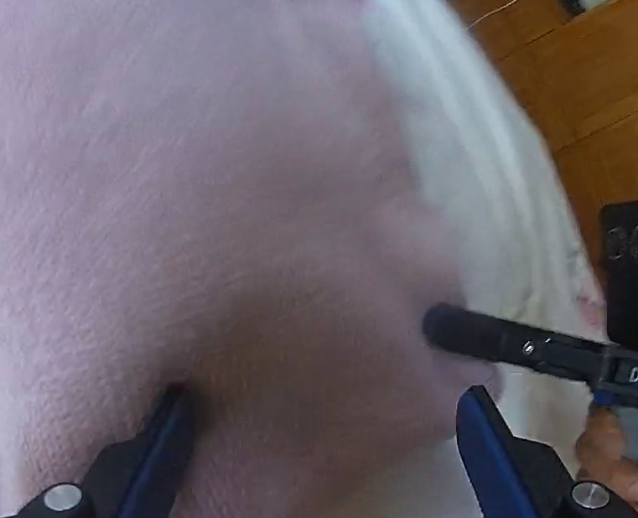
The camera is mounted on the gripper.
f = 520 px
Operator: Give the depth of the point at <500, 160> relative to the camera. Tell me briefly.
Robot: From the viewpoint of this photo, the point at <500, 160> is 53.5 cm away.
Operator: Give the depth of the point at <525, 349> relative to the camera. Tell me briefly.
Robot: From the viewpoint of this photo, the point at <525, 349> is 21.2 cm away.
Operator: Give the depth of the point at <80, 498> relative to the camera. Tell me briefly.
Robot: From the viewpoint of this photo, the point at <80, 498> is 7.4 cm away.
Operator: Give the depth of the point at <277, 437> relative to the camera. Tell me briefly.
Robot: From the viewpoint of this photo, the point at <277, 437> is 15.1 cm away.
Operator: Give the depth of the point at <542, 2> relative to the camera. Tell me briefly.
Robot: From the viewpoint of this photo, the point at <542, 2> is 147.6 cm away.
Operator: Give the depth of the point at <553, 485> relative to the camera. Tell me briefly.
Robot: From the viewpoint of this photo, the point at <553, 485> is 8.3 cm away.
